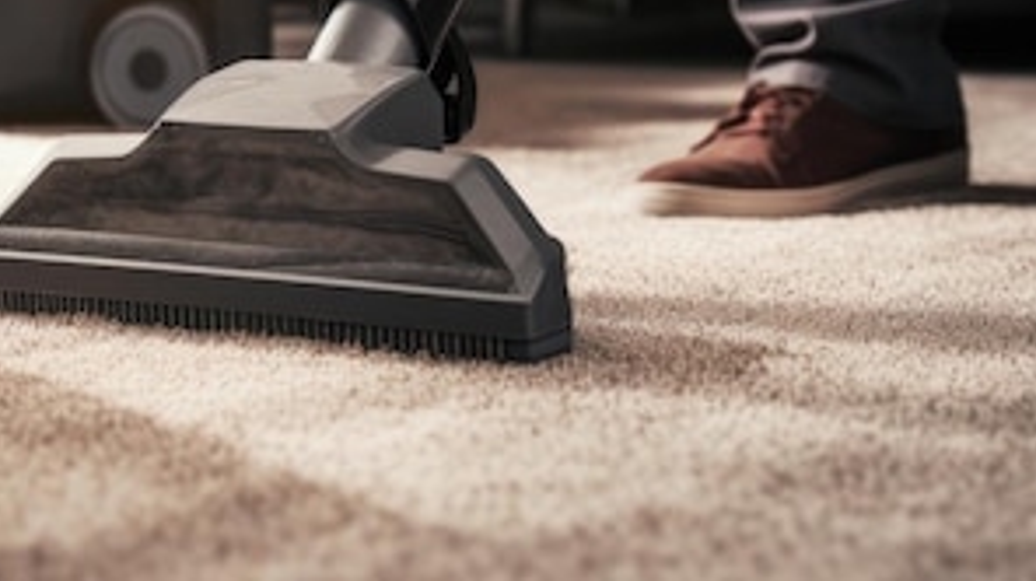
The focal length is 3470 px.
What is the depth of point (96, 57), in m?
2.87
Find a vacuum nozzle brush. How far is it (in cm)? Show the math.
Position in the image: (281, 222)
Opposite edges: (1, 215), (561, 250)
Size in the image = sqrt((561 - 1)**2 + (250 - 215)**2) = 561 px
Real size ~ 29.9 cm
Depth = focal length * real size / size in the image = 3470 * 29.9 / 561 = 184.9 cm
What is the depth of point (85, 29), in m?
2.88
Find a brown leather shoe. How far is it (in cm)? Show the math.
Position in the image: (803, 162)
Opposite edges: (638, 176), (967, 148)
Size in the image = sqrt((967 - 638)**2 + (176 - 148)**2) = 330 px
Real size ~ 22.6 cm
Depth = focal length * real size / size in the image = 3470 * 22.6 / 330 = 237.6 cm
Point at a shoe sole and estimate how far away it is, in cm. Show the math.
Position in the image: (810, 197)
Opposite edges: (638, 208), (967, 176)
Size in the image = sqrt((967 - 638)**2 + (208 - 176)**2) = 331 px
Real size ~ 23.0 cm
Depth = focal length * real size / size in the image = 3470 * 23.0 / 331 = 241.1 cm
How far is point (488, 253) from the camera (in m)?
1.79
